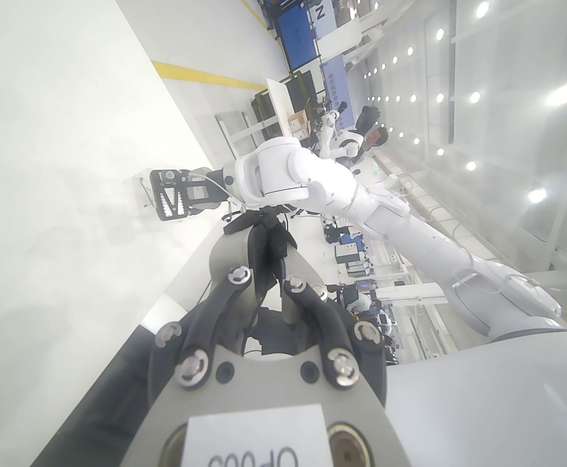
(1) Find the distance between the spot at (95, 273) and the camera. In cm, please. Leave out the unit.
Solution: 28.8
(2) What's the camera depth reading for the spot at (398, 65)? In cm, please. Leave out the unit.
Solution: 536.9
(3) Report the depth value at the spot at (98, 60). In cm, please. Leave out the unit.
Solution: 35.5
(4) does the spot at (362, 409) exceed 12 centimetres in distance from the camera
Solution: no
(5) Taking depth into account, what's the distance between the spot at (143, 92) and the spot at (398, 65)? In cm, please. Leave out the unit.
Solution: 747.2
